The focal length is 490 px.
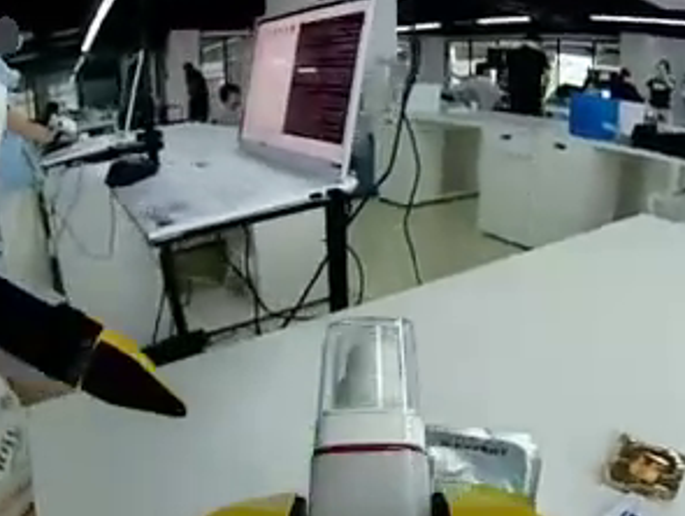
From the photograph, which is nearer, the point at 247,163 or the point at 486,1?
the point at 247,163

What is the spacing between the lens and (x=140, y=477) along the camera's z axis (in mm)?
319

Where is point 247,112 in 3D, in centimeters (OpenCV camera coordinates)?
(-16.6, -25.2, 81.5)

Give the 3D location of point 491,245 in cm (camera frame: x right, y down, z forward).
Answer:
(93.9, -8.6, 301.5)

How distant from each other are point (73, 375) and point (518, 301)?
1.709 feet

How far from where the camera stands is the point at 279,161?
2.355 ft

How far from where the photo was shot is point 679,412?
13.62 inches

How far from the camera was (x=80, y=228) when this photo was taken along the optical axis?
1.60 meters

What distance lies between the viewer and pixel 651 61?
4.66 metres

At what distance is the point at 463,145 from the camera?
3825mm

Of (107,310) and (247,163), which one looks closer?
(247,163)

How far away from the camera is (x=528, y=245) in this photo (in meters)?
2.87

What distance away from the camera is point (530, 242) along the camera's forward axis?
9.334 feet

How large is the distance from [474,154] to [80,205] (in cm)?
312.7

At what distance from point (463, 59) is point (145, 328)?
4.56 metres

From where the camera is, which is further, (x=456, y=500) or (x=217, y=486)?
(x=217, y=486)

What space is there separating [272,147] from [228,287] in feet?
5.57
